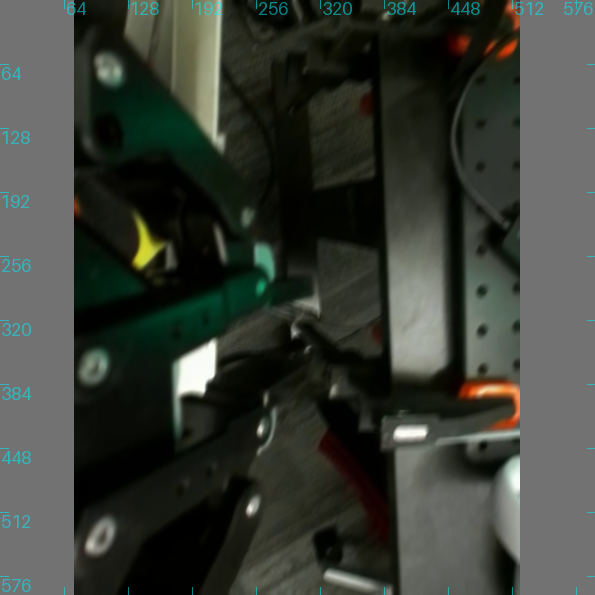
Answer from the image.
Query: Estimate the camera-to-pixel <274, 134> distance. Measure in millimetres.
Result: 1045
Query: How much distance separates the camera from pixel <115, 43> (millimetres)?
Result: 73
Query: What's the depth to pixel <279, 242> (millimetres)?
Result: 1093
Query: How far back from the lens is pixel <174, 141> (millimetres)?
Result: 87
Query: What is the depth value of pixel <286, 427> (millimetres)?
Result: 1177
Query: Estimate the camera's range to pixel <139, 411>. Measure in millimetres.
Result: 84
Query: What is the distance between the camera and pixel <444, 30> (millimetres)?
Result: 306
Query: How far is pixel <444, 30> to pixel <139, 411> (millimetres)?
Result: 331
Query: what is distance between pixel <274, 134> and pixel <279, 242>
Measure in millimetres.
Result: 253
